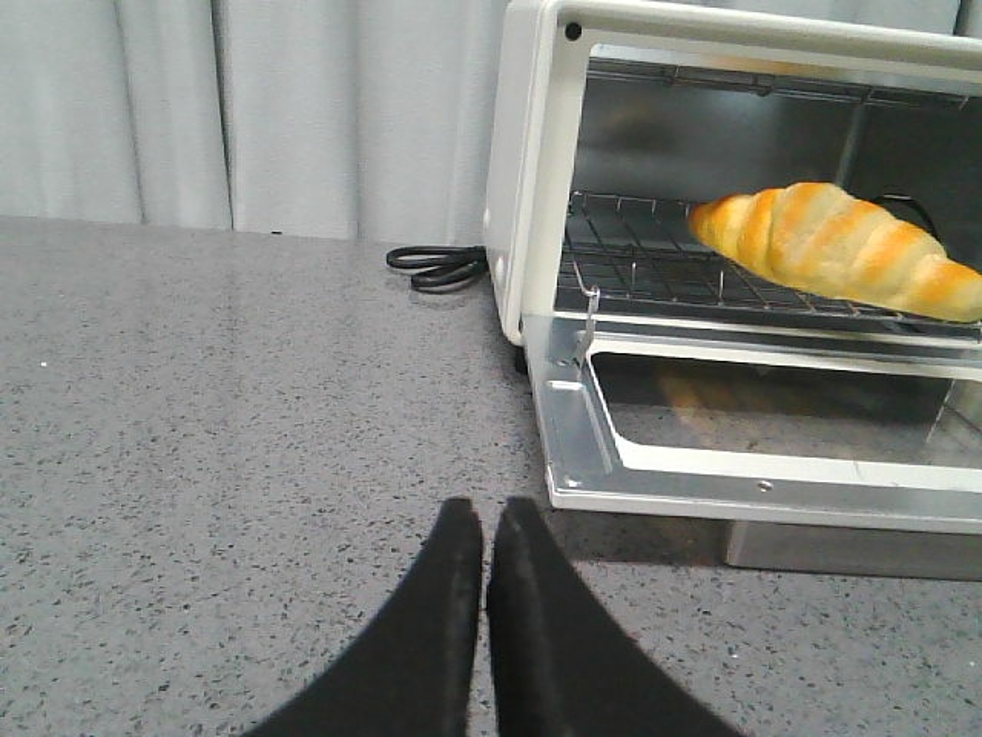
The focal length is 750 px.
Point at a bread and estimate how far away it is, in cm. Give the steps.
Position in the image: (806, 237)
Opposite edges: (827, 297), (852, 197)
Apparent size = sqrt((852 - 827)^2 + (297 - 197)^2) = 103 px
Physical size: about 5.4 cm
Distance from the camera = focal length * physical size / apparent size = 750 * 5.4 / 103 = 39.3 cm
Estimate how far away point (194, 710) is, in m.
0.22
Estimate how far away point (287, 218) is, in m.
0.65
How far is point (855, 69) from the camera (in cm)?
37.8
